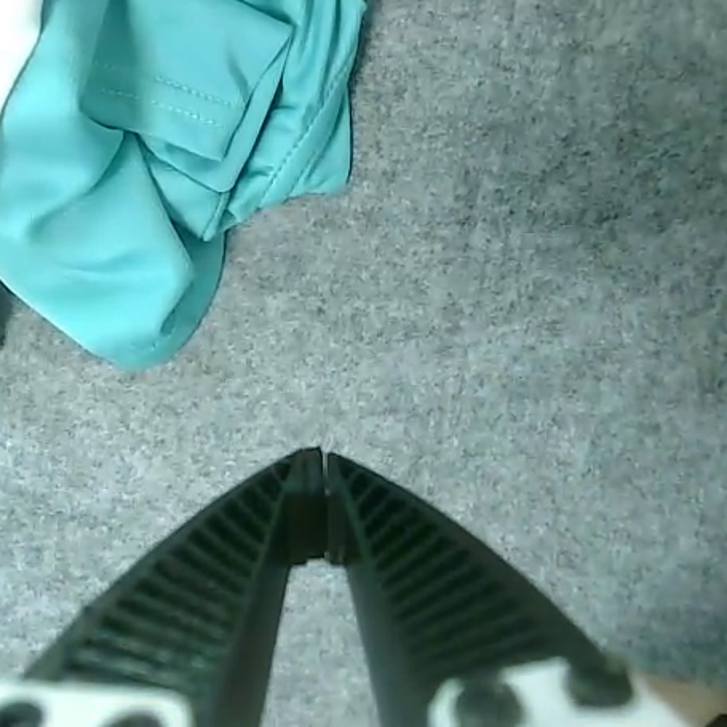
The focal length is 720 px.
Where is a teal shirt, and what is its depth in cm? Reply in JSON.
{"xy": [179, 96], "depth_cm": 20.7}
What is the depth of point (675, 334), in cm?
23.3
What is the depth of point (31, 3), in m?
0.17
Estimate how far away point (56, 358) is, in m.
0.26
